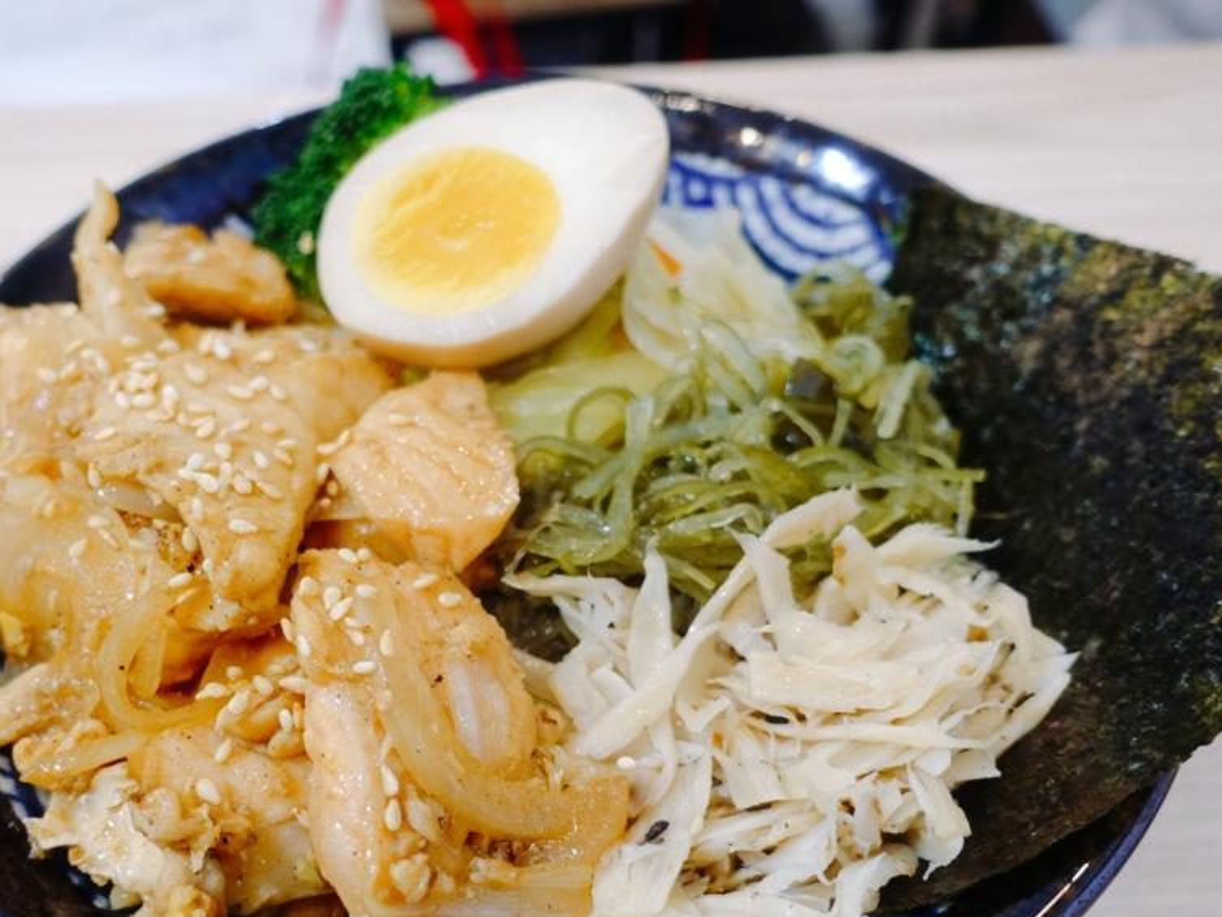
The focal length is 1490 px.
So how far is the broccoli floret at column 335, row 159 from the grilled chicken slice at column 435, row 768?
Roughly 12 centimetres.
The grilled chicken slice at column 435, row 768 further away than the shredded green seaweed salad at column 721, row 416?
No
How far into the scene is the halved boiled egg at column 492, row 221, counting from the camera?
The depth is 23 centimetres.
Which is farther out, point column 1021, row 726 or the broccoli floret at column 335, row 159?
My answer is the broccoli floret at column 335, row 159.
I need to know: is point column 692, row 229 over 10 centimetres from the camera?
Yes
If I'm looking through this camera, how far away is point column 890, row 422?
Somewhere near 22 centimetres.
